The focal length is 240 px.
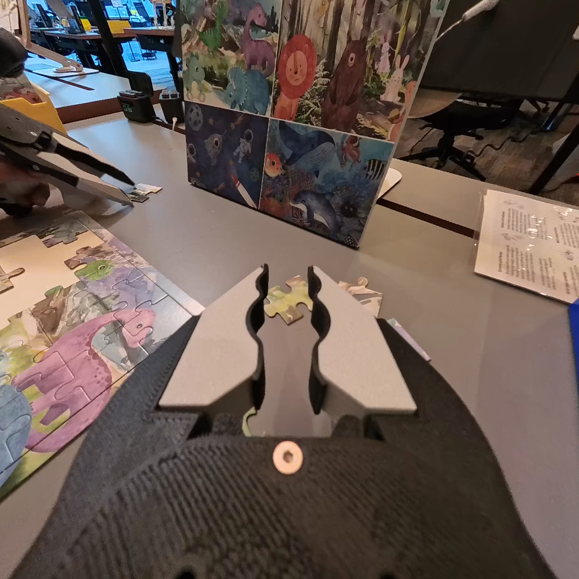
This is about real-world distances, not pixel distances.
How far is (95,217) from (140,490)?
40.4cm

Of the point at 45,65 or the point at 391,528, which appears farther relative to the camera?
the point at 45,65

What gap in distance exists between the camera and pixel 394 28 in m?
0.200

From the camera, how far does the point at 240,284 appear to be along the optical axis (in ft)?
0.374

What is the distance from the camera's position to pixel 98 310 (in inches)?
9.18

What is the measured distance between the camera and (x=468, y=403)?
17.8 centimetres

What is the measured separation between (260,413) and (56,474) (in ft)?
0.421

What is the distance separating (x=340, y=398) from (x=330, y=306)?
1.56 inches

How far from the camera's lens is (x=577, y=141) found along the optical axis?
119.6 centimetres

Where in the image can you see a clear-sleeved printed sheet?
[529,244]

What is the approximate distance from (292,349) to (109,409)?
15.4 centimetres

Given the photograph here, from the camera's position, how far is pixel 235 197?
1.183ft

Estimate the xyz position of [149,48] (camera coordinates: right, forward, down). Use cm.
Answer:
(-130.2, 226.2, -224.8)

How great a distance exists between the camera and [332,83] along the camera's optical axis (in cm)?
24.0

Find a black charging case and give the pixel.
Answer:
[135, 105]

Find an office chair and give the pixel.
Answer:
(451, 122)

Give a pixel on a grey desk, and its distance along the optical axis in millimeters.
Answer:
[438, 282], 258 millimeters

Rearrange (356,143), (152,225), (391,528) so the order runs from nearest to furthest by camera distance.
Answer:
1. (391,528)
2. (356,143)
3. (152,225)

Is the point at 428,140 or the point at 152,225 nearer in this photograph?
the point at 152,225

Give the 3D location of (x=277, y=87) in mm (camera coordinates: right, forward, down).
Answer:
(-13, 270, -225)

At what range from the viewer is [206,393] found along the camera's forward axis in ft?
0.217
